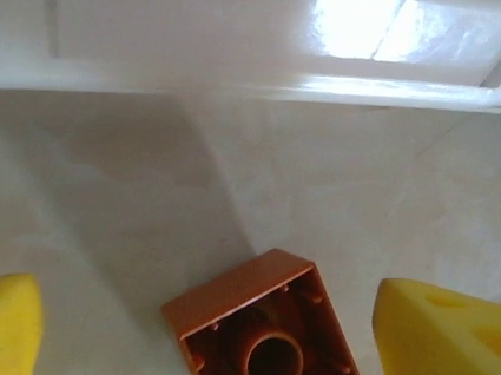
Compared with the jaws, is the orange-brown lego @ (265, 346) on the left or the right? right
